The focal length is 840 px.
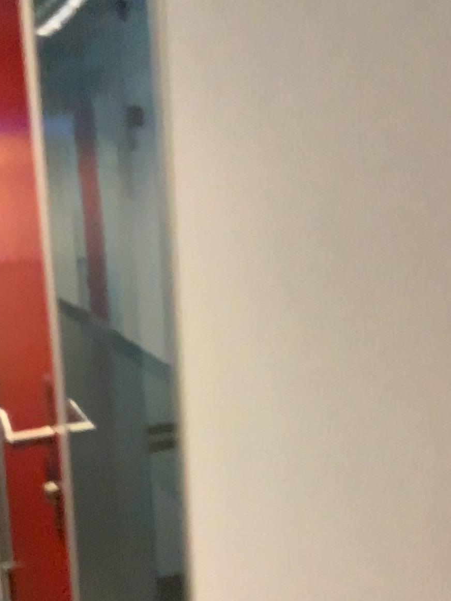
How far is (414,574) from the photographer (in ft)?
0.94

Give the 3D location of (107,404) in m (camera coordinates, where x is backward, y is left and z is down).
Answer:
(-0.96, 0.14, 0.12)

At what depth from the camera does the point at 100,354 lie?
96cm

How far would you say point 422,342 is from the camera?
269 millimetres

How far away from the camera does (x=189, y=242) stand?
0.48 meters

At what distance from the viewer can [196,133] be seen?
0.46 m

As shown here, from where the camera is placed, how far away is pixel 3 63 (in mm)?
1072

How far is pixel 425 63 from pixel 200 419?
0.27 m

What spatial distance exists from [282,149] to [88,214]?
61 cm

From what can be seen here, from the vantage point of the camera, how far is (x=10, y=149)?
1111mm

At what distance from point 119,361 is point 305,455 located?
1.95 ft

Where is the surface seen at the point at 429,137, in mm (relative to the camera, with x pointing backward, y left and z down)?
(-261, -63, -51)

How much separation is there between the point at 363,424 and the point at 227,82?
0.19m

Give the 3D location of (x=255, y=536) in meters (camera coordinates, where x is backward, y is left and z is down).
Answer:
(-0.43, -0.02, 0.12)

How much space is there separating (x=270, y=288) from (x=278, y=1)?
0.41 feet

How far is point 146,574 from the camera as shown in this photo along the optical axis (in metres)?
0.98

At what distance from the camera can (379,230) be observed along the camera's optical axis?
29cm
